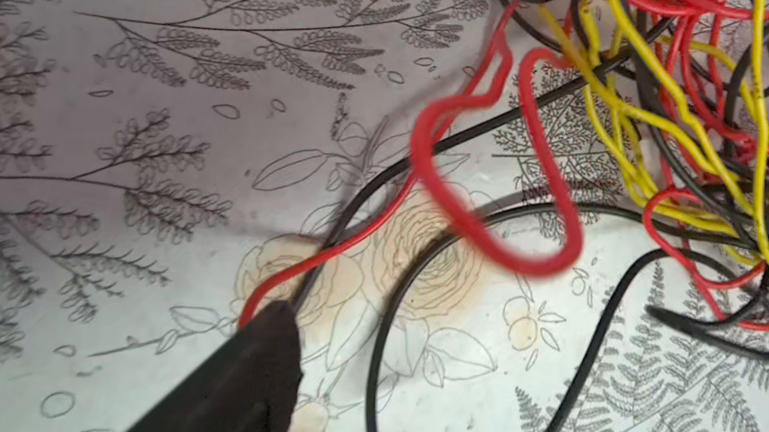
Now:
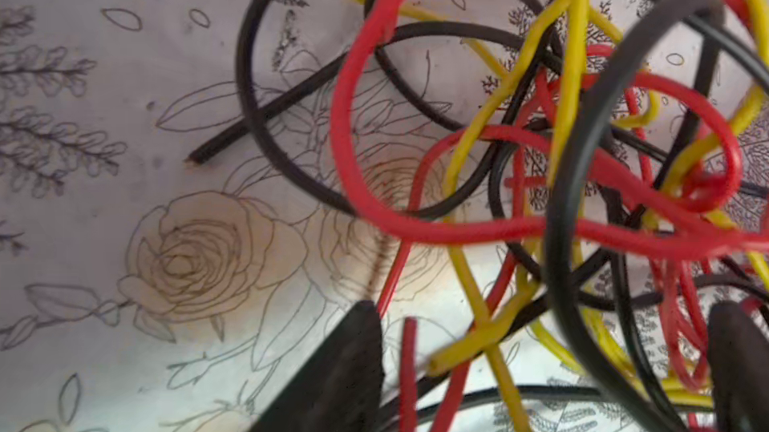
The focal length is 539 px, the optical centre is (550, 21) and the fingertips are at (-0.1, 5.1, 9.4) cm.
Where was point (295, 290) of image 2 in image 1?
[356, 307]
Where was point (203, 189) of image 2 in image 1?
[286, 232]
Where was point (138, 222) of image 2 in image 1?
[242, 259]
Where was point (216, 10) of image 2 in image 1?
[290, 99]
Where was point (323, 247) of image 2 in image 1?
[375, 272]
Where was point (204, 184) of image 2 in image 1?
[287, 229]
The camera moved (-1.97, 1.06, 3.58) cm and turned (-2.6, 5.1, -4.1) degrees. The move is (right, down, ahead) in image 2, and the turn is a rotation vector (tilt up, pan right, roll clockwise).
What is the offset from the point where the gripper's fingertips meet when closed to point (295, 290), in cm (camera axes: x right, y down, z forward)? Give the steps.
Match in image 1: (356, 307)
Lens distortion: small, but non-square pixels can throw off triangulation
Depth by eye ≈ 12.6 cm
Right of the camera ≈ -5.9 cm
Down from the camera ≈ 5.9 cm
From the fingertips = (right, down, depth) − fingertips = (-5.9, 5.9, 12.6) − (-0.1, 5.1, 9.4) = (-5.8, 0.8, 3.2) cm
Would closing now pinch that exact spot? no
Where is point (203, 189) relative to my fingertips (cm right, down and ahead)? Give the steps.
Match in image 1: (286, 232)
Lens distortion: small, but non-square pixels can throw off triangulation
Depth by eye ≈ 11.7 cm
Right of the camera ≈ -7.5 cm
Down from the camera ≈ 3.4 cm
From the fingertips = (right, down, depth) − fingertips = (-7.5, 3.4, 11.7) − (-0.1, 5.1, 9.4) = (-7.4, -1.7, 2.3) cm
Would closing now pinch that exact spot? no
